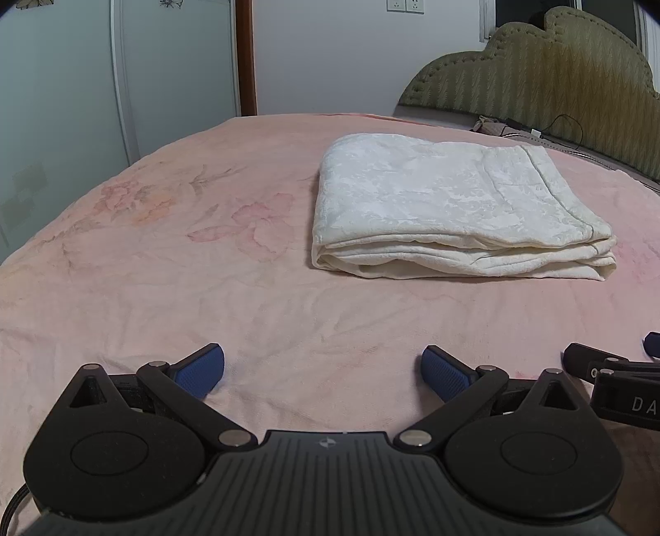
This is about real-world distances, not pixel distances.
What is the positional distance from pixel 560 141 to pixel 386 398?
163.1 cm

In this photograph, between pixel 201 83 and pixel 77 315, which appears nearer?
pixel 77 315

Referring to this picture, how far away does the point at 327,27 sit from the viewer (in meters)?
1.096

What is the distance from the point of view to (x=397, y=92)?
1.239m

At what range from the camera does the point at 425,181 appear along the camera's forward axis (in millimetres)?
265

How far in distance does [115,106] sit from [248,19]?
93.9 cm

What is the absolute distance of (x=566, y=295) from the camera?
0.599 ft

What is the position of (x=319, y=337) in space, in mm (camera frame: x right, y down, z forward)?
(-5, 31, 159)

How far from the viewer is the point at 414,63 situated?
113.1 cm

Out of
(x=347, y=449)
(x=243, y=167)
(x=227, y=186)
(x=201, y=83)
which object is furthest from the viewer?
(x=201, y=83)

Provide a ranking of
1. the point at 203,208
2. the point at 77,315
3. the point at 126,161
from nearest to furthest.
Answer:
1. the point at 77,315
2. the point at 203,208
3. the point at 126,161

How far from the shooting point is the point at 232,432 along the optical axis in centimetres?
6.4

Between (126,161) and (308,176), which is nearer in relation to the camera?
(308,176)

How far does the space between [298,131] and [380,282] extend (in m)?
0.410

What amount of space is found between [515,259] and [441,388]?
13.0cm

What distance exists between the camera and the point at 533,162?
0.932 ft

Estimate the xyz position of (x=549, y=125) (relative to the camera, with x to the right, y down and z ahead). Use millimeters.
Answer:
(1075, -741, 1069)

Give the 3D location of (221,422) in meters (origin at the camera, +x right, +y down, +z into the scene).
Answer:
(-0.026, 0.035, 0.067)

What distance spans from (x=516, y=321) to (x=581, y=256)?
107mm

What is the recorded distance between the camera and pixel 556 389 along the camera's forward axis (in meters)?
0.075

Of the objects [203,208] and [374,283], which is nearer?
[374,283]

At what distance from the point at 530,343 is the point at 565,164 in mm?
609

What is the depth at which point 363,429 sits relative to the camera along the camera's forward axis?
0.391 feet
